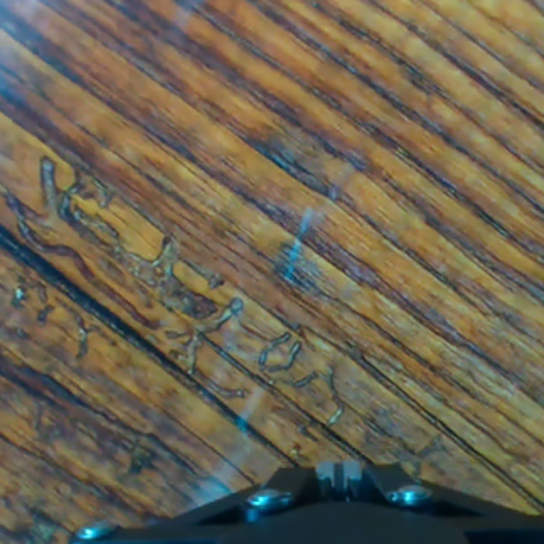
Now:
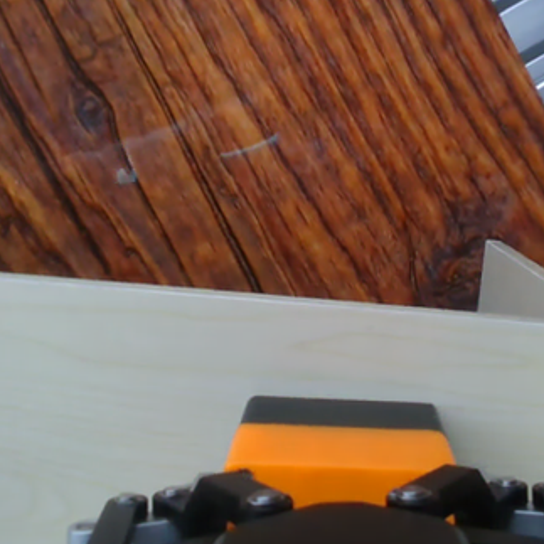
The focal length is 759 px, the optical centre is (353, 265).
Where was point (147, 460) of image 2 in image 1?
out of view
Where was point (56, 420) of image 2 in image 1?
out of view
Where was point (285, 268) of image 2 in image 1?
out of view
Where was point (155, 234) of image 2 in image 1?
out of view
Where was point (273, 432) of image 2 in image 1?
out of view
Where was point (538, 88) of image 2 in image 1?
out of view
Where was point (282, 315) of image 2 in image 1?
out of view
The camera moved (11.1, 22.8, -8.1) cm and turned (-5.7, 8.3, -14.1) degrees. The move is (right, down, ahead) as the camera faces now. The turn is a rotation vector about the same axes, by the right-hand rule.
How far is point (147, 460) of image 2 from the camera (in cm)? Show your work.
In image 1: out of view, so can't triangulate
Estimated depth ≈ 31.2 cm
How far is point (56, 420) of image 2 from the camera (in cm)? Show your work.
In image 1: out of view, so can't triangulate
Estimated depth ≈ 30.8 cm
